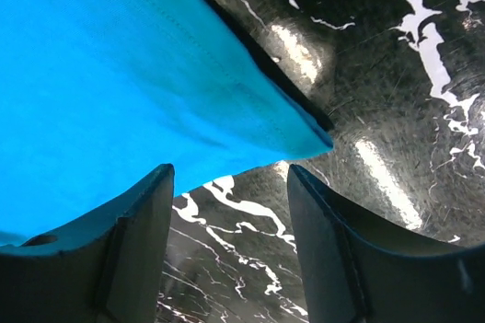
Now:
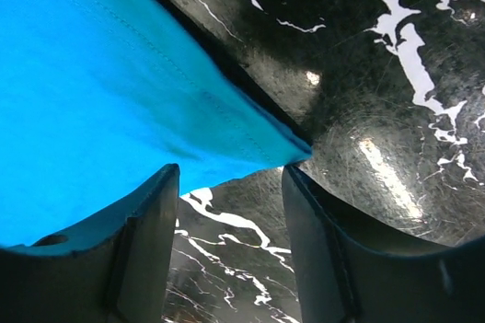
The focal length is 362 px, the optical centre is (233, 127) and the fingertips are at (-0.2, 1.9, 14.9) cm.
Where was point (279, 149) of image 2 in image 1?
[303, 139]
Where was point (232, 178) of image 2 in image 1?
[255, 167]
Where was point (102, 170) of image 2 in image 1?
[129, 159]
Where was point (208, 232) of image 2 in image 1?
[226, 220]
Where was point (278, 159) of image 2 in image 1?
[300, 149]
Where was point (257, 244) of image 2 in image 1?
[273, 232]
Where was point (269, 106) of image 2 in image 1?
[297, 97]
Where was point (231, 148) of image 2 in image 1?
[258, 137]
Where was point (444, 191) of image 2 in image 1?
[454, 179]
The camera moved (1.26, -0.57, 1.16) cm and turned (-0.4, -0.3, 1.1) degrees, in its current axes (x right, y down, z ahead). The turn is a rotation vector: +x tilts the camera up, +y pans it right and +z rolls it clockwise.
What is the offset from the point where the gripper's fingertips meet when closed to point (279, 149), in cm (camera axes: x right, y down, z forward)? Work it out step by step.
Same point in image 1: (303, 139)
Lens distortion: small
Corrected for the turn = (303, 139) rotated by (0.4, 0.3, -1.1) degrees = (305, 135)
Disparity in x = 305 - 279 = 26 px
Pixels from centre = 305 - 233 = 72 px
Depth = (focal length · move right - pixels from centre · move ahead) / disparity = (362 · 1.26 - 72 · 1.16) / 26 = (456.12 - 83.52) / 26 = 372.6 / 26 = 14.3 cm
Right of the camera = (x - centre x) · depth / focal length = (279 - 233) · 14.3 / 362 = 1.8 cm
Down from the camera = (y - centre y) · depth / focal length = (149 - 127) · 14.3 / 362 = 0.9 cm
From the fingertips = (right, down, depth) - fingertips = (1.8, 0.9, 14.3) - (-0.2, 1.9, 14.9) = (2.0, -1.0, -0.6) cm
Between the fingers? maybe
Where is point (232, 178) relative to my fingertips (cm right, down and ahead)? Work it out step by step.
Same point in image 1: (255, 167)
Lens distortion: small
Corrected for the turn = (255, 167) rotated by (0.4, 0.3, -1.1) degrees = (258, 164)
Disparity in x = 258 - 232 = 26 px
Pixels from centre = 258 - 233 = 25 px
Depth = (focal length · move right - pixels from centre · move ahead) / disparity = (362 · 1.26 - 25 · 1.16) / 26 = (456.12 - 29) / 26 = 427.12 / 26 = 16.4 cm
Right of the camera = (x - centre x) · depth / focal length = (232 - 233) · 16.4 / 362 = 0.0 cm
Down from the camera = (y - centre y) · depth / focal length = (178 - 127) · 16.4 / 362 = 2.3 cm
From the fingertips = (right, down, depth) - fingertips = (0.0, 2.3, 16.4) - (-0.2, 1.9, 14.9) = (0.2, 0.4, 1.5) cm
Between the fingers? maybe
